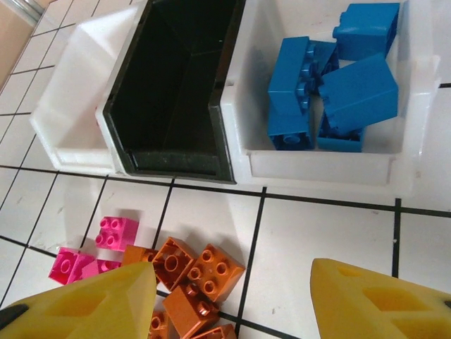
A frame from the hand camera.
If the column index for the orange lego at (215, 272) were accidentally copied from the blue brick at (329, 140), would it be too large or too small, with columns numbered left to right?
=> Too large.
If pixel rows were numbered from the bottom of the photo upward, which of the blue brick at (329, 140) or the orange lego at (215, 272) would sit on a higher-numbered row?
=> The blue brick.
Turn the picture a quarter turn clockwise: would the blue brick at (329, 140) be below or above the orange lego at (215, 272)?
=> Below.
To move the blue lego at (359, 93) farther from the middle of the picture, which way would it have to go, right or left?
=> Right.
